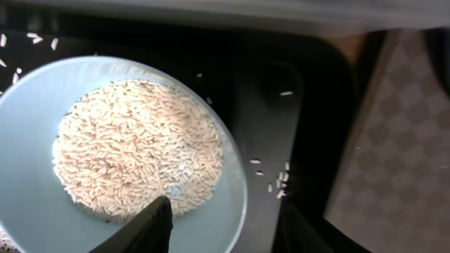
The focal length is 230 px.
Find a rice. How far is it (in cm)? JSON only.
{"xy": [138, 150], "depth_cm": 13.4}
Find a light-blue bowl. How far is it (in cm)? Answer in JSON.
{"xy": [47, 227], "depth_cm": 12.4}
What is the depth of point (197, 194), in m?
0.145
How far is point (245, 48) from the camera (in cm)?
13.1
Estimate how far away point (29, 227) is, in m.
0.117
